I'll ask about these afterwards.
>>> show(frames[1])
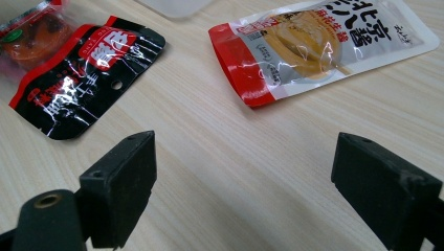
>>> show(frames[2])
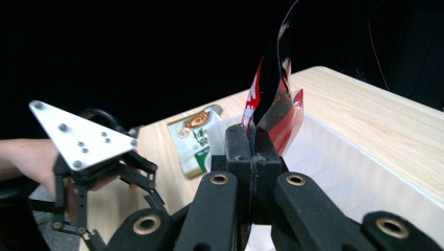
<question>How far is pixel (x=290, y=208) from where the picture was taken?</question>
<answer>6.0 centimeters</answer>
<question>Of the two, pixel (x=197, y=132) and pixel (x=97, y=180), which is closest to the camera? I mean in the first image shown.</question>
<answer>pixel (x=97, y=180)</answer>
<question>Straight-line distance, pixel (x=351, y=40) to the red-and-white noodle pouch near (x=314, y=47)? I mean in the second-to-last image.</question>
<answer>3.1 centimeters</answer>
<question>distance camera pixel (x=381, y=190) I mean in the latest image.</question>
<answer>21.9 centimeters</answer>
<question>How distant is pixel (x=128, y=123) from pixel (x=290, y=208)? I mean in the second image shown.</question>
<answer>112.3 centimeters</answer>
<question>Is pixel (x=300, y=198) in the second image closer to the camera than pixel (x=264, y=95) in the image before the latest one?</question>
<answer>yes</answer>
